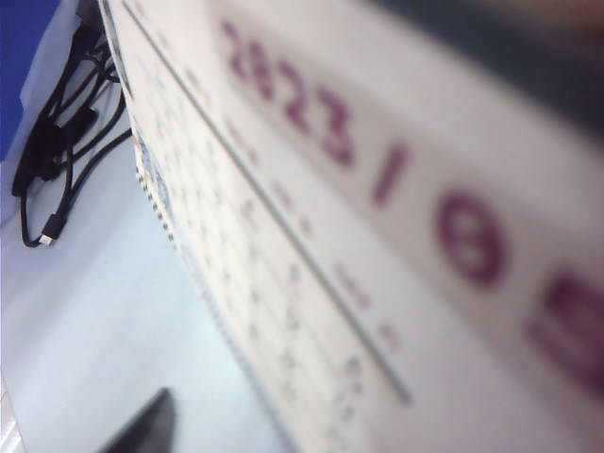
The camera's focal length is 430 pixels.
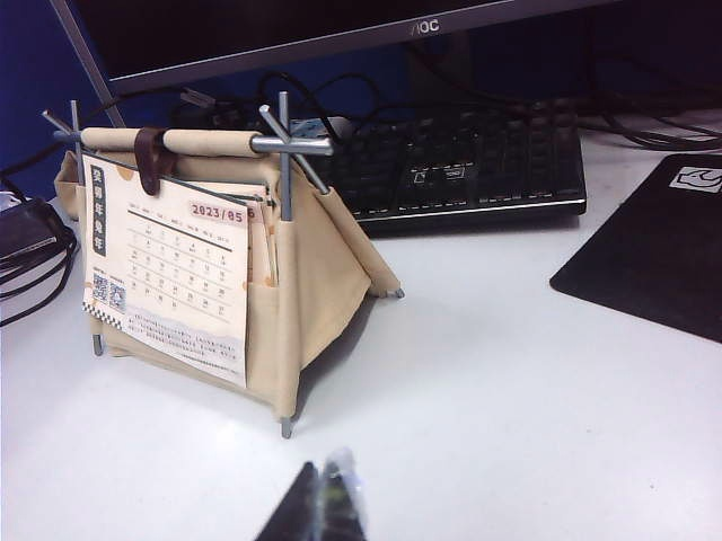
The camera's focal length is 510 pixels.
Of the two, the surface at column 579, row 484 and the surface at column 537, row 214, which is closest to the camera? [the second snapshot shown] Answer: surface at column 579, row 484
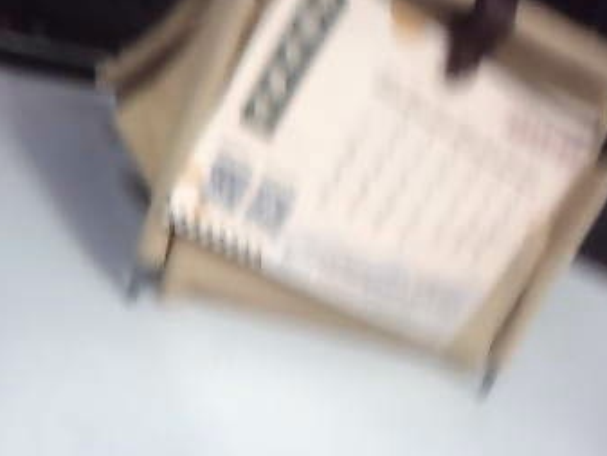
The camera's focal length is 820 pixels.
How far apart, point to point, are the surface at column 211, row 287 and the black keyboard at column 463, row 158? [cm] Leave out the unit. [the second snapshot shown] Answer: 23.8
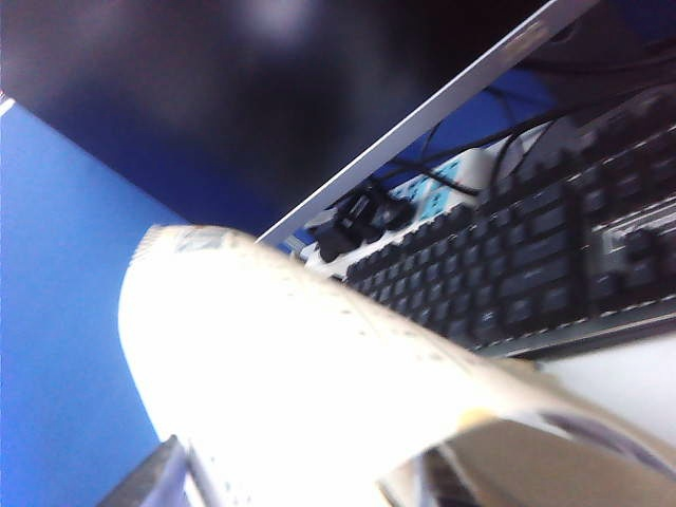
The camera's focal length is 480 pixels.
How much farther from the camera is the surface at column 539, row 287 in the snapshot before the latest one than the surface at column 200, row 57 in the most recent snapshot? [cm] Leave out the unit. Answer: 8.5
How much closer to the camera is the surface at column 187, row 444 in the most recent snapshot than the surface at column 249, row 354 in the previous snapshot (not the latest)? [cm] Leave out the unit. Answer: 22.8
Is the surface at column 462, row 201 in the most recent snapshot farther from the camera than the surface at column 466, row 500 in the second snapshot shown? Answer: Yes.
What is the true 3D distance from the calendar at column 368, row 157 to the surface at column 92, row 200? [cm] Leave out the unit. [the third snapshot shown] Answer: 11.6
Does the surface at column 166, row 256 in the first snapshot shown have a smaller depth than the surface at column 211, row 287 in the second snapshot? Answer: Yes.
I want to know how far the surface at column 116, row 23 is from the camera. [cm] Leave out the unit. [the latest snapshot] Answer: 29.6
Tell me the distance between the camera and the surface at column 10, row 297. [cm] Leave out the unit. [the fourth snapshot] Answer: 51.9
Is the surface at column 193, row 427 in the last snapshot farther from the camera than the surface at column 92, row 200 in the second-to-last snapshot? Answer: No.
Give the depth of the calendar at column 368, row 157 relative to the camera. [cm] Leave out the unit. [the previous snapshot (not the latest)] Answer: 32.9
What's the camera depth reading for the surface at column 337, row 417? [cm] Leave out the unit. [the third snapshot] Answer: 32.7
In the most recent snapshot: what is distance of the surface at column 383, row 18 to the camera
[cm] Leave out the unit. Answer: 26.0
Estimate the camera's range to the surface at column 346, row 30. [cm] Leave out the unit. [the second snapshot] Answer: 43.1
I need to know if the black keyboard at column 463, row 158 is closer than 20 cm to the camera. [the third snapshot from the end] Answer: No.
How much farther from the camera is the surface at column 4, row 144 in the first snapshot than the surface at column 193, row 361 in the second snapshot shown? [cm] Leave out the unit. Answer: 8.5
